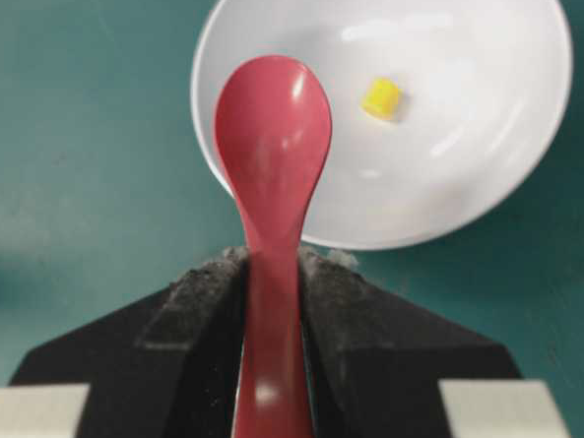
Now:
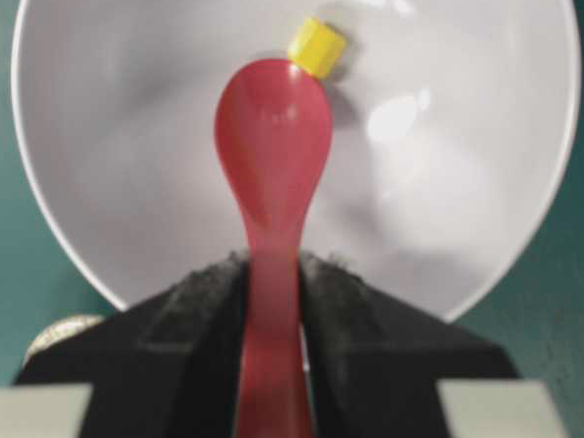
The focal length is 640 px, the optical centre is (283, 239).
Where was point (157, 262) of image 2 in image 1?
hidden
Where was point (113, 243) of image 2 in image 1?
hidden
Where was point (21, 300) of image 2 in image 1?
[147, 287]
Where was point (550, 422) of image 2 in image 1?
on the gripper
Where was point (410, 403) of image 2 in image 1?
on the gripper
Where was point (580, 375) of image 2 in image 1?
out of view
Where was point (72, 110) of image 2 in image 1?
[216, 98]
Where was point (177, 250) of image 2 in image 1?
hidden
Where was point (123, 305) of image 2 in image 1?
hidden
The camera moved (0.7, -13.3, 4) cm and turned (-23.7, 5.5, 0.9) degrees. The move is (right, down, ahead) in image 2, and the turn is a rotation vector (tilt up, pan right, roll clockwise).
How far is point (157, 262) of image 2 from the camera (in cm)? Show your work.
In image 1: hidden, so can't triangulate
Estimated depth ~ 20.1 cm
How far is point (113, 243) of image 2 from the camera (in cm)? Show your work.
In image 1: hidden, so can't triangulate
Estimated depth ~ 19.4 cm
